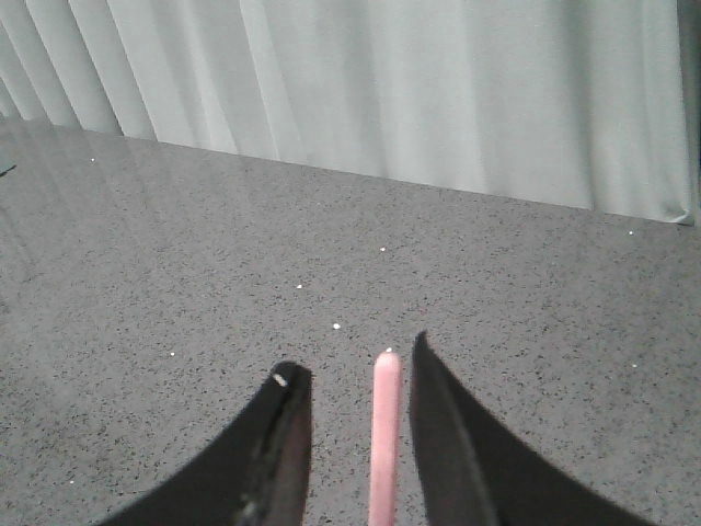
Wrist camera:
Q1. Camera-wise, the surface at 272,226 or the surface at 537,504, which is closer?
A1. The surface at 537,504.

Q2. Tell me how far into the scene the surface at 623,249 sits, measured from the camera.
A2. About 49.9 cm.

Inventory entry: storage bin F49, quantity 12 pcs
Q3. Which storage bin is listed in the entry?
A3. The entry lists storage bin F49.

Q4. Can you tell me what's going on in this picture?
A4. A slim pink rod with a rounded tip stands out between two dark, blurry gripper fingers, over a speckled grey surface with a pale, curtain-like backdrop behind it.

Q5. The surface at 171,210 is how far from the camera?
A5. About 72.1 cm.

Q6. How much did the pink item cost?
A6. I can't tell its price from the photo.

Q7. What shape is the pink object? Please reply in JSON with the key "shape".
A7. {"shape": "long thin rod with a rounded end"}

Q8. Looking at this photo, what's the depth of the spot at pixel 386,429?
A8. About 13.8 cm.

